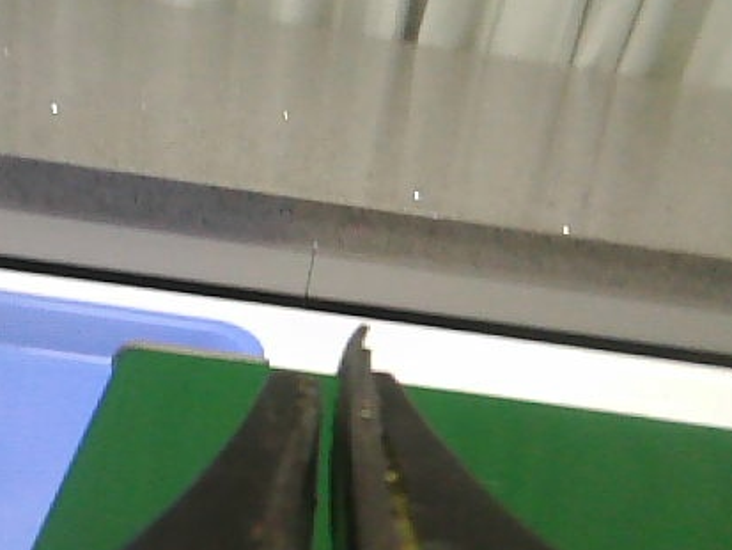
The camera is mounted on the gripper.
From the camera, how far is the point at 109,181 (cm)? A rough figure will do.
60cm
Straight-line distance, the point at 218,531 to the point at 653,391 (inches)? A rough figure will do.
23in
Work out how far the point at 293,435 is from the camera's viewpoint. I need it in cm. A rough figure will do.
10cm
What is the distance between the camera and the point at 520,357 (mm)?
641mm
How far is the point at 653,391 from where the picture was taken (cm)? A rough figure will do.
62cm
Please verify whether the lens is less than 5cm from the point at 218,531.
No
